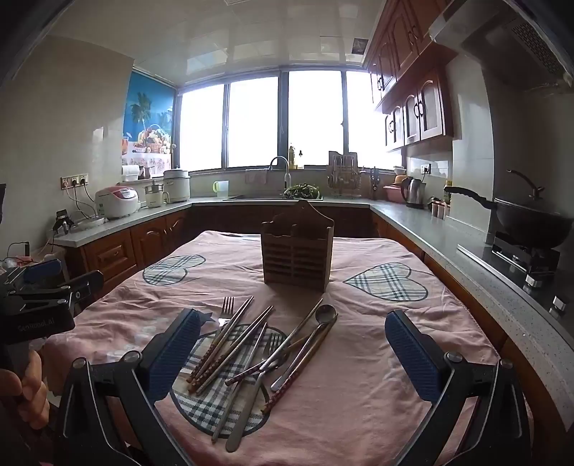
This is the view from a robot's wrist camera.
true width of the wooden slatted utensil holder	15.1 cm
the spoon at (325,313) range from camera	35.4 cm
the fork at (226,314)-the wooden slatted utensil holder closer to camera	the fork
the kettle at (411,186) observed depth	146.2 cm
